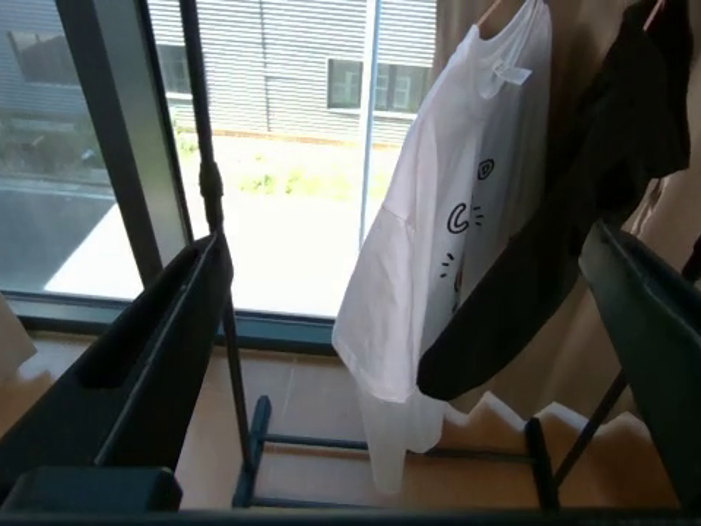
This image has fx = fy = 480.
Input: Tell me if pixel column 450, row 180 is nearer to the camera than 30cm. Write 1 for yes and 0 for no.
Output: 0
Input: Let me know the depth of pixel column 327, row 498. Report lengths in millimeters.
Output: 1192mm
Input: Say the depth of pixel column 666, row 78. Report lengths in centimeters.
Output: 43.8cm
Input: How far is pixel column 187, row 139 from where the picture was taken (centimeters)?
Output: 120.1cm
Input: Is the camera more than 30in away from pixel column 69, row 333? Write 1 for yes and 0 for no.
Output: 1
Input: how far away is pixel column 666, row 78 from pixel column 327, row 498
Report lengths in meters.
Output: 1.135m
